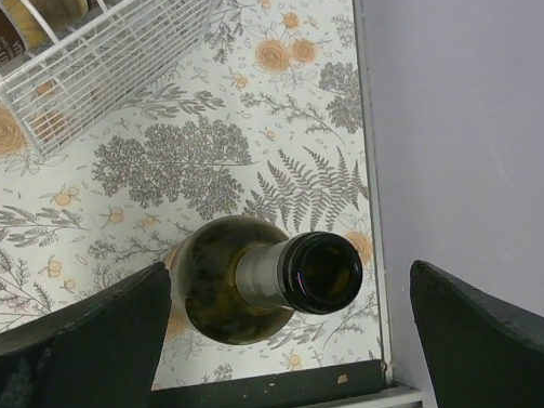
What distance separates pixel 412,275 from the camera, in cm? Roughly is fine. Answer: 15 cm.
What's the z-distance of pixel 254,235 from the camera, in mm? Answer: 241 mm.
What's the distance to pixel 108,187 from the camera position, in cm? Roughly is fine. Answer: 40 cm.
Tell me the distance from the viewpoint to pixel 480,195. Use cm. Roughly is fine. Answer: 40 cm.
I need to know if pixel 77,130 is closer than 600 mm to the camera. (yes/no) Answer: Yes.
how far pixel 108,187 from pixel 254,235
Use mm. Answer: 219 mm.
